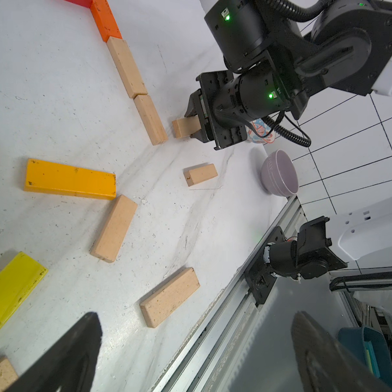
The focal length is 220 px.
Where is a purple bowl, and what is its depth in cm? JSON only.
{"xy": [279, 173], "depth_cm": 51.6}
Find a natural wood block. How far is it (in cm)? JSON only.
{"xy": [184, 128], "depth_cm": 38.6}
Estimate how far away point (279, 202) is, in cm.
62.1
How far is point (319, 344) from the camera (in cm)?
7.4
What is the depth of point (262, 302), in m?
0.427
